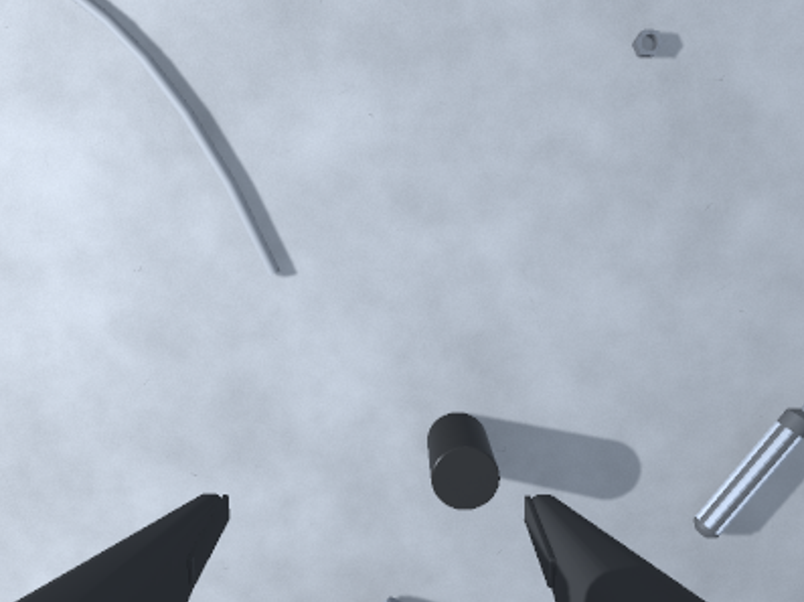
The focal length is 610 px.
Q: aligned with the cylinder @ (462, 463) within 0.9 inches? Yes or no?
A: no
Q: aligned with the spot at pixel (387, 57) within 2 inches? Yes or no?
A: no
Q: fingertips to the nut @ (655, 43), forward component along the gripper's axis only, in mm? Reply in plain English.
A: Ignoring sideways offset, the nut @ (655, 43) is ahead of the fingertips along the gripper's axis by 132 millimeters.
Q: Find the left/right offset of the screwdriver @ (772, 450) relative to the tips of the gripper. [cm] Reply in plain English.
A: The lateral move that lines the hand up with the screwdriver @ (772, 450) is 16.7 centimeters to the right.
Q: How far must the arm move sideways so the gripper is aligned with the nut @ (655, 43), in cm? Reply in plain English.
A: With respect to the gripper tips, the lateral displacement of the nut @ (655, 43) is 10.7 centimeters to the right.
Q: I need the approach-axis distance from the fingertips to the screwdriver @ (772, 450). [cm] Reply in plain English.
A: Only counting the approach direction, the screwdriver @ (772, 450) is forward of the fingertip plane by 12.5 centimeters.
